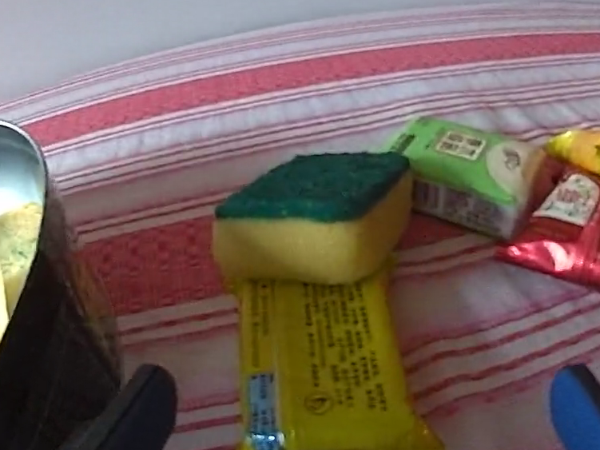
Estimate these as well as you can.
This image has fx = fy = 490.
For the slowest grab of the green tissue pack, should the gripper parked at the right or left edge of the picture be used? left
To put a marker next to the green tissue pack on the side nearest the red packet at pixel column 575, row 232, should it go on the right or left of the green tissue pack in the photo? right
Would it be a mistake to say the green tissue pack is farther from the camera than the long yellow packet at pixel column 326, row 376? no
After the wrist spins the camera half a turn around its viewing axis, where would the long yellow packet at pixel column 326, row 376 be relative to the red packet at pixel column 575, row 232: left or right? right
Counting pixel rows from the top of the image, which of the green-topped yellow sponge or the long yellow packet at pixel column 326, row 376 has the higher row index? the long yellow packet
